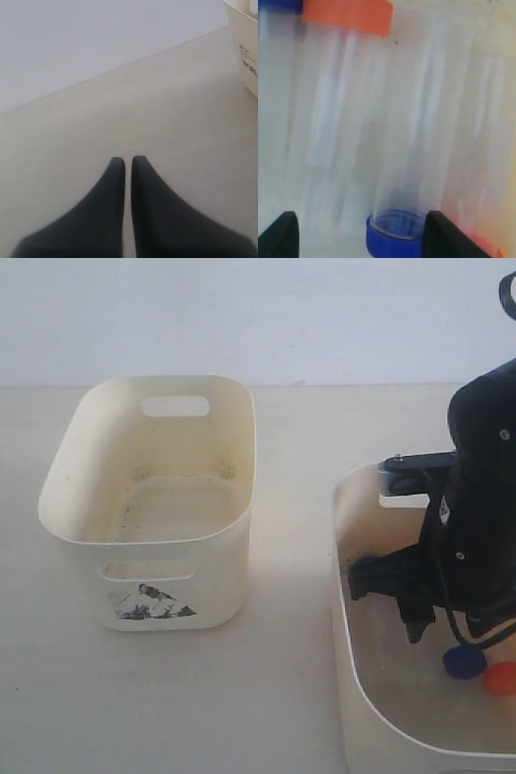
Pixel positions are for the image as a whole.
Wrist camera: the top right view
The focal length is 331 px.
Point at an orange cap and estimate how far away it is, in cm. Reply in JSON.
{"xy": [348, 15], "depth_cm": 12.4}
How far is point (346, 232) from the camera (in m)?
0.170
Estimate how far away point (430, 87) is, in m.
0.151
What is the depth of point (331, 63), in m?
0.148
